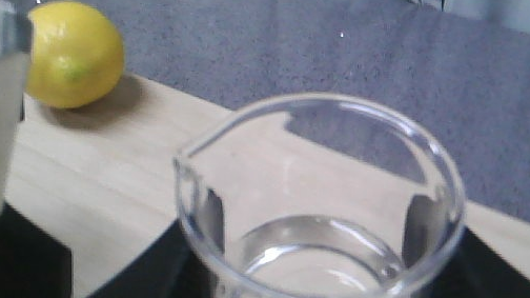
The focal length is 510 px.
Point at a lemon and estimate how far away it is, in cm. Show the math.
Pixel: (77, 67)
Opposite edges: (74, 107), (77, 2)
Apparent size = sqrt((77 - 74)**2 + (107 - 2)**2) = 105 px
Real size ~ 6.5 cm
Depth = focal length * real size / apparent size = 510 * 6.5 / 105 = 31.6 cm
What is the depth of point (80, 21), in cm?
31.0
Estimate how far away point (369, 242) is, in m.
0.15
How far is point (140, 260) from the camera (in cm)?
8.6
